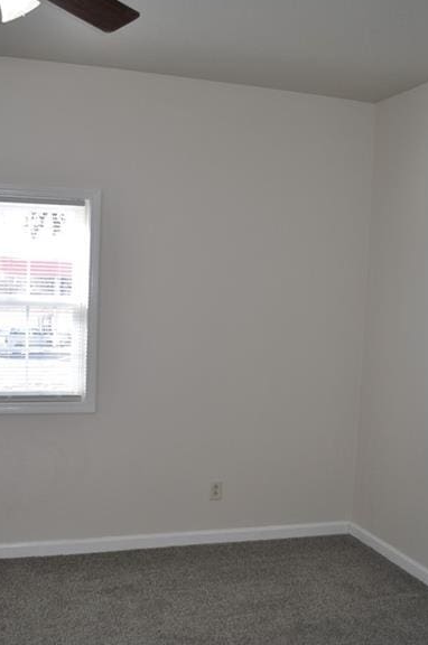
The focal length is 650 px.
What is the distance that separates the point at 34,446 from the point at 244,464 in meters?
1.24

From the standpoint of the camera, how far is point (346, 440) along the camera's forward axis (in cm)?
409

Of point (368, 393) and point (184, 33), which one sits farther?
point (368, 393)

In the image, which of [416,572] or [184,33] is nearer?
[184,33]

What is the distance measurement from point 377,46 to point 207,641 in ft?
9.03

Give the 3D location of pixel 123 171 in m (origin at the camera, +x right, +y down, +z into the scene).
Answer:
(-0.50, -0.83, 3.59)

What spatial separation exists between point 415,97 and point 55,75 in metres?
1.95

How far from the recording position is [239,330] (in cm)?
383

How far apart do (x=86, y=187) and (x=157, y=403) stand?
1.27 meters

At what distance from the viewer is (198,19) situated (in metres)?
2.76

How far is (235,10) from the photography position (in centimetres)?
266

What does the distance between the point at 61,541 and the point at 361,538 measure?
1.80 meters

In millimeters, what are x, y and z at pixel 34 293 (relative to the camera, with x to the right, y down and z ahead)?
(-968, -154, 3471)

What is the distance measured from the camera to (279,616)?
3016 mm

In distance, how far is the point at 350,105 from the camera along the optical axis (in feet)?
13.0

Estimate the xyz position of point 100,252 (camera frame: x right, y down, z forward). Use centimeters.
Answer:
(-63, -38, 356)

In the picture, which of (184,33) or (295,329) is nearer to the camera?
(184,33)

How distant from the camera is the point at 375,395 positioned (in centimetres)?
392

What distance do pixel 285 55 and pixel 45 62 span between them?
4.10 ft

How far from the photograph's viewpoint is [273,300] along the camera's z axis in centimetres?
389

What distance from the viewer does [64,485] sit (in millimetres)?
3590
